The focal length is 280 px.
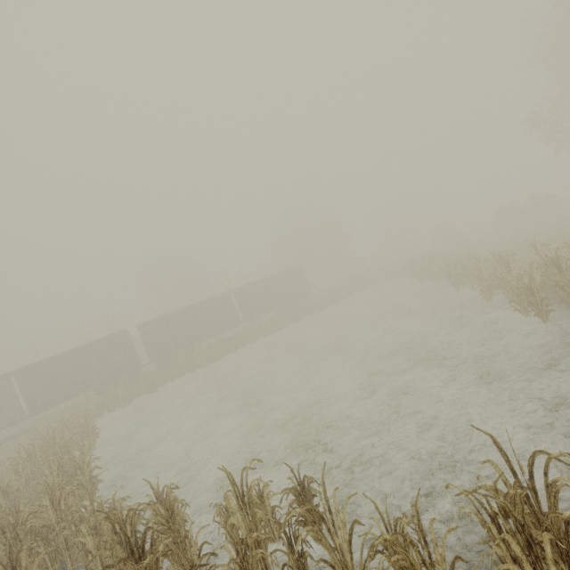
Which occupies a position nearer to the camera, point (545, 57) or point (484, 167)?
point (545, 57)

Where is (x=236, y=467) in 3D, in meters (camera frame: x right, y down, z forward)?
(-1.41, 5.29, 8.28)

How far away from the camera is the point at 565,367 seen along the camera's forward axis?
21.9 feet

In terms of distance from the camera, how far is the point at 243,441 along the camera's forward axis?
9758 millimetres

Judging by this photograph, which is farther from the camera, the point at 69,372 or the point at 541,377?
the point at 69,372

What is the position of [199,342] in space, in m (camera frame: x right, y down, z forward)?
(-8.27, 5.53, 27.42)

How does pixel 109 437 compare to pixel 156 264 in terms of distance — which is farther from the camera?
pixel 156 264

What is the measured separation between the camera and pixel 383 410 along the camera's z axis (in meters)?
8.20

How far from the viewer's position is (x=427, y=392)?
815cm

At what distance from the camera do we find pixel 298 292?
33312 mm

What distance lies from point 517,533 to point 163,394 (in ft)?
77.6

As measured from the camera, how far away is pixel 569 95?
25109mm

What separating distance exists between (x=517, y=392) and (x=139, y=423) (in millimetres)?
18090

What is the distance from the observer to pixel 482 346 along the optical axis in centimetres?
925

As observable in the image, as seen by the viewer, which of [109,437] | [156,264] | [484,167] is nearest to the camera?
[109,437]

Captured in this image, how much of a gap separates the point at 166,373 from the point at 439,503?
929 inches

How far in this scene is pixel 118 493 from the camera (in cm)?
916

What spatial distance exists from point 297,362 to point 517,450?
12.1 m

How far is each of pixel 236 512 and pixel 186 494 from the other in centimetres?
490

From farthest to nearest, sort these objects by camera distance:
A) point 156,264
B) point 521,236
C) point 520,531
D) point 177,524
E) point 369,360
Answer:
1. point 156,264
2. point 521,236
3. point 369,360
4. point 177,524
5. point 520,531

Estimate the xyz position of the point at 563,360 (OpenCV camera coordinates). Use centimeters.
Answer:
(676, 183, 692)

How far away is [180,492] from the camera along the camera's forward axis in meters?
7.98
